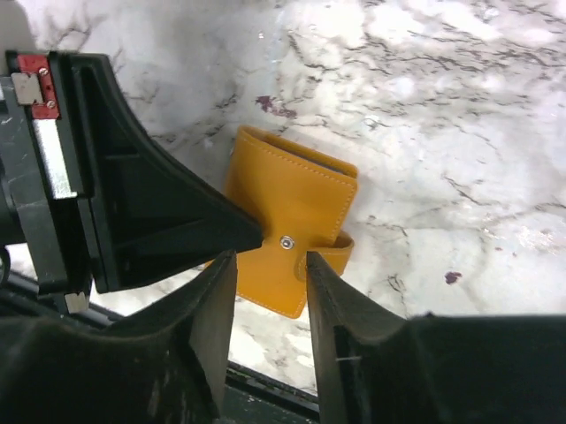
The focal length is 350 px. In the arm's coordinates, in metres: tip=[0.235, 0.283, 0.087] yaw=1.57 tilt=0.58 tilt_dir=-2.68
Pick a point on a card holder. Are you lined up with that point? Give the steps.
Card holder: pixel (292, 212)
Spot straight below the gripper: (302, 216)
Error right in the image ≈ -0.006 m
Error up in the image ≈ 0.002 m
Image right, in the arm's axes = (cos(yaw), sin(yaw)) = (cos(1.57), sin(1.57)) = (0.001, 1.000)
Image up, in the arm's axes = (-sin(yaw), cos(yaw)) = (-1.000, 0.001)
Move = error right × image right + error up × image up = -0.006 × (0.001, 1.000) + 0.002 × (-1.000, 0.001) = (-0.002, -0.006) m
Goal = tip + move = (0.235, 0.283) + (-0.002, -0.006) = (0.233, 0.277) m
Distance to move = √((-0.002)² + (-0.006)²) = 0.006 m
Lined up (within 0.02 m)? 0.006 < 0.02, so yes
